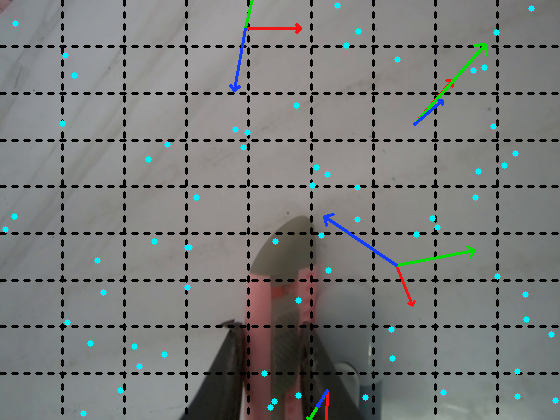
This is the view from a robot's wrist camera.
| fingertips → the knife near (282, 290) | 2.0 cm |
